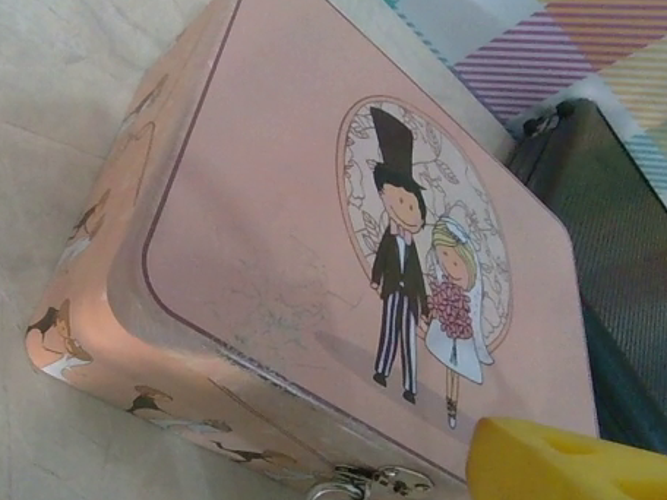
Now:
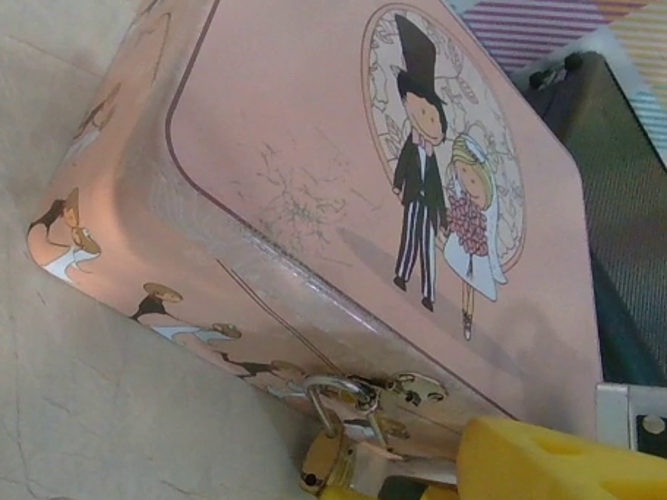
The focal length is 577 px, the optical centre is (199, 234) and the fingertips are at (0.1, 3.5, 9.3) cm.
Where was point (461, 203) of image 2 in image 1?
[443, 288]
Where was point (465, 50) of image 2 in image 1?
[444, 131]
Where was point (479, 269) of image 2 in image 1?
[463, 353]
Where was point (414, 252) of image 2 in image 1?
[395, 345]
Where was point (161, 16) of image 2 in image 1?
[147, 124]
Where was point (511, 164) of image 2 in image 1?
[495, 239]
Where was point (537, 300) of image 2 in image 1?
[526, 376]
